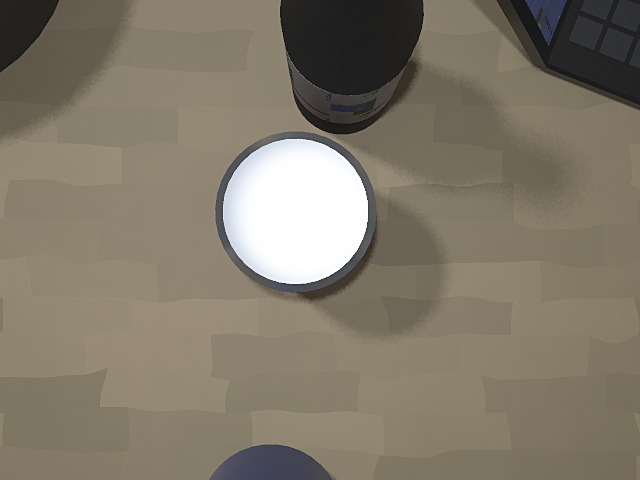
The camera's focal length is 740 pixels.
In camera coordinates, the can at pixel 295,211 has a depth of 33.4 cm.
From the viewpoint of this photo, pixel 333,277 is 33.6 cm away.
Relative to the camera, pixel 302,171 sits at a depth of 33.4 cm.
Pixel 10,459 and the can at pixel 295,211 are 25.2 cm apart.
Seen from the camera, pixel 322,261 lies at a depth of 33.4 cm.
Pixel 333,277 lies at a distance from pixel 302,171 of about 5.0 cm.
